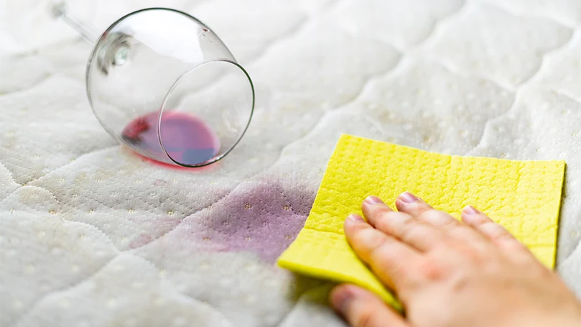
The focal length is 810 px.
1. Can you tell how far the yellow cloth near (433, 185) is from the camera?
Close to 47.4 centimeters.
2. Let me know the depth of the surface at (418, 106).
It's 55.2 centimeters away.
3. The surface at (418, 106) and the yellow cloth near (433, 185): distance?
I get 9.4 centimeters.
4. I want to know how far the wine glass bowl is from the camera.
I'd estimate 48.9 centimeters.
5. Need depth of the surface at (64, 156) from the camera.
I'd estimate 50.5 centimeters.
